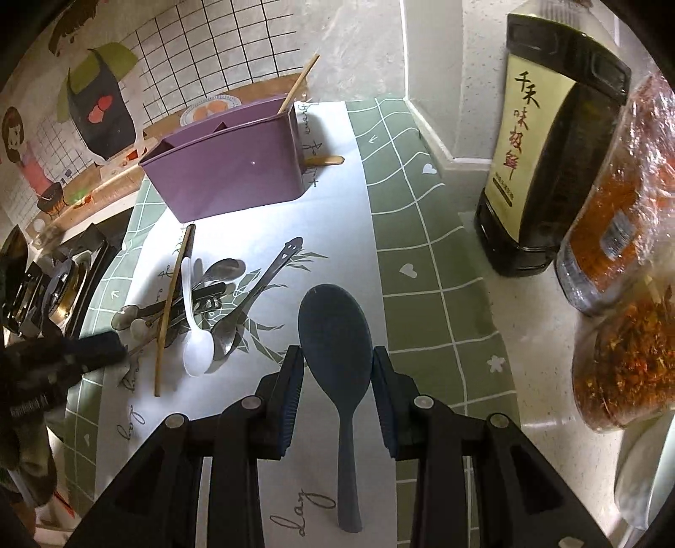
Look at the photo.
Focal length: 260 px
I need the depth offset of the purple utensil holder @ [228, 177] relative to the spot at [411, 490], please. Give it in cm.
12.3 centimetres
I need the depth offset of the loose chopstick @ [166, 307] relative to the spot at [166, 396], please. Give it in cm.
3.7 centimetres
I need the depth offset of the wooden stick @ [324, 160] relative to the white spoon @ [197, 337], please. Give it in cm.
11.1 centimetres
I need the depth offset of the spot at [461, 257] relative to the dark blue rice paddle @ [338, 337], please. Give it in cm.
8.9 centimetres
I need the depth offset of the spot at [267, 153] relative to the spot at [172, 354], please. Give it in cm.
3.1 centimetres
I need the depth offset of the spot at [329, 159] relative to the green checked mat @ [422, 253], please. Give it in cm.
9.4 centimetres
